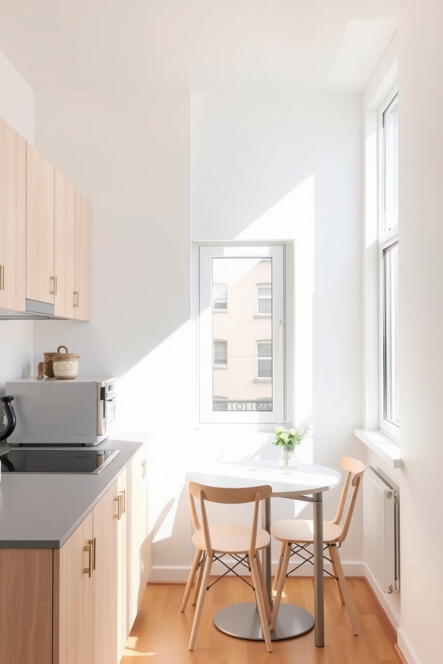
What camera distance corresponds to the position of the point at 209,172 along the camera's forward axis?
12.5ft

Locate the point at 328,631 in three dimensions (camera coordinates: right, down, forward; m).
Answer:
(0.54, 1.52, 3.03)

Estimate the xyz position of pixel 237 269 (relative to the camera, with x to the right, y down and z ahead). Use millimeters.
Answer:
(103, -406, 3907)

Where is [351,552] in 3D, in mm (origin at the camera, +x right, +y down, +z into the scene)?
(813, 1386, 3749)

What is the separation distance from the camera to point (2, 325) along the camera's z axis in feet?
10.5

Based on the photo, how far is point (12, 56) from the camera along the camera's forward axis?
3221 mm

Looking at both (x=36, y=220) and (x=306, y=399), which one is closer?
(x=36, y=220)

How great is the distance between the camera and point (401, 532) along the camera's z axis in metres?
2.82

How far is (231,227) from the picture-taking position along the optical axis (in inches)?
149

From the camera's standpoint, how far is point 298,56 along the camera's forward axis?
3.25m

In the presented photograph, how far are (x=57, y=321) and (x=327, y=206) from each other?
1.83 m

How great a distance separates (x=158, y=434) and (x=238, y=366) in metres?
0.68

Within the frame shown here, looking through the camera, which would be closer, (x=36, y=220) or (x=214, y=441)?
(x=36, y=220)

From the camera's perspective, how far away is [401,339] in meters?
2.77

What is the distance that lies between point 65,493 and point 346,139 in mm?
2796

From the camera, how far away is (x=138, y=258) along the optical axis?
3689 mm

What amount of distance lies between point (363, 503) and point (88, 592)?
6.76 feet

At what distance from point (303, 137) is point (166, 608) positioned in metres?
2.94

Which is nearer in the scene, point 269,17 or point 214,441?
point 269,17

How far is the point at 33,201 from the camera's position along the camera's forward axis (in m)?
2.68

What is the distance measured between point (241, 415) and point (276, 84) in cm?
208
